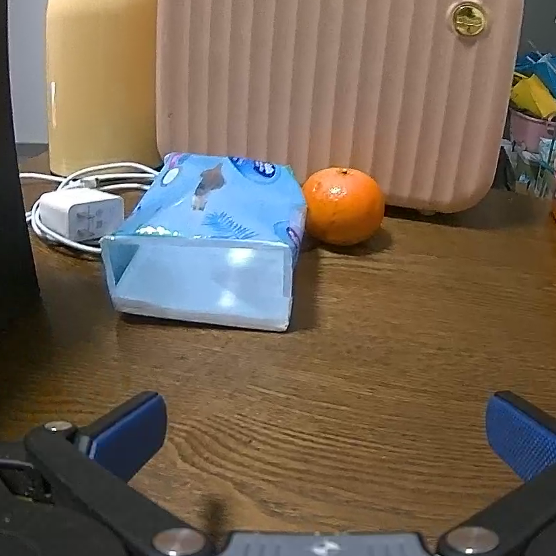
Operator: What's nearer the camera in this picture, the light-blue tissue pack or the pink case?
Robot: the light-blue tissue pack
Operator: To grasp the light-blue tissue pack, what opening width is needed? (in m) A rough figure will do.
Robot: 0.10 meters
